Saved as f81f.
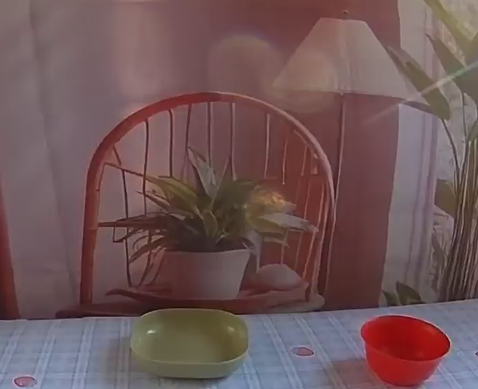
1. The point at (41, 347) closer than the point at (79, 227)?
yes
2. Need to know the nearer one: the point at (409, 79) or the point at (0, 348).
the point at (0, 348)
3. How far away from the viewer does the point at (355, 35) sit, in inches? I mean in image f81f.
31.8in
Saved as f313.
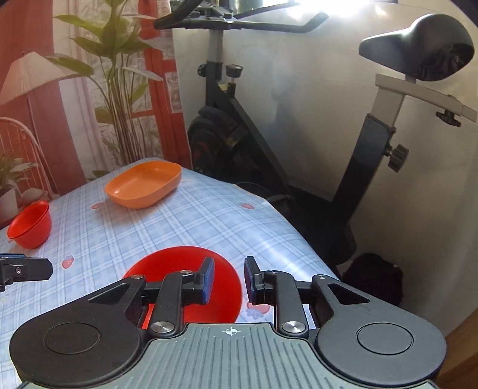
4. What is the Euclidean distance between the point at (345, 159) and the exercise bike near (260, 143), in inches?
13.1in
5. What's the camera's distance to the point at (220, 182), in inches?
20.6in
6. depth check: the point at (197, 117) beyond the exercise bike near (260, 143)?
yes
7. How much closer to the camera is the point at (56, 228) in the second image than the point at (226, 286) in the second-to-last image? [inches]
17.6in
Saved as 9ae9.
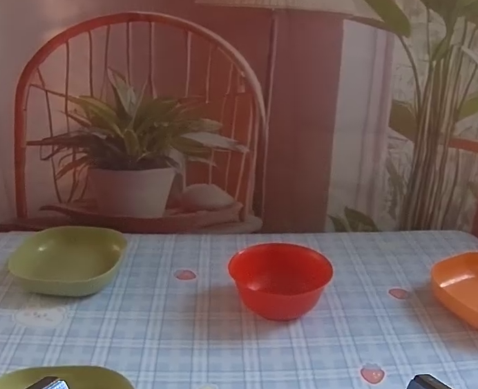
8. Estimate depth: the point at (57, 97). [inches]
31.6in
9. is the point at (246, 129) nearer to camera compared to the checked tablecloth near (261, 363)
no
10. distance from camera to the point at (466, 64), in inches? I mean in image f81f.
33.5in
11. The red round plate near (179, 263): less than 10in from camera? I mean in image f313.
yes
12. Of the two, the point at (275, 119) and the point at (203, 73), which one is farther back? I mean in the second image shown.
the point at (275, 119)
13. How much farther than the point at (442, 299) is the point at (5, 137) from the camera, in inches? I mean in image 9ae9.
8.5in
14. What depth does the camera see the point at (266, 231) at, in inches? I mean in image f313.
13.0in
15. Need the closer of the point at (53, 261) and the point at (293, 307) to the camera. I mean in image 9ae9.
the point at (293, 307)
